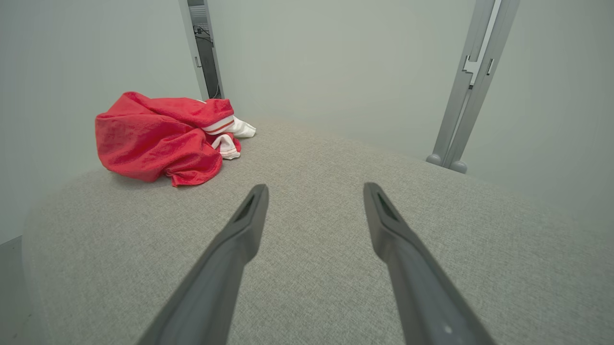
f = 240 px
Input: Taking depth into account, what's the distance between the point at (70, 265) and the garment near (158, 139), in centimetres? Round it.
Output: 18 centimeters
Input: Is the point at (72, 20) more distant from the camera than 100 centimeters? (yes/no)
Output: no
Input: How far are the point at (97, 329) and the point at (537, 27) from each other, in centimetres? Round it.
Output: 80 centimeters
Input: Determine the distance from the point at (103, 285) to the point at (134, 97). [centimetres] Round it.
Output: 27 centimeters
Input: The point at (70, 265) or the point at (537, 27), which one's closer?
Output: the point at (70, 265)
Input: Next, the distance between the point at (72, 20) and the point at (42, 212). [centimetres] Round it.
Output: 56 centimeters
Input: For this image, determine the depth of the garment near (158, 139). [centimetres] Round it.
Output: 33 centimeters
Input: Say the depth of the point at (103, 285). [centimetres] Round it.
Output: 22 centimeters
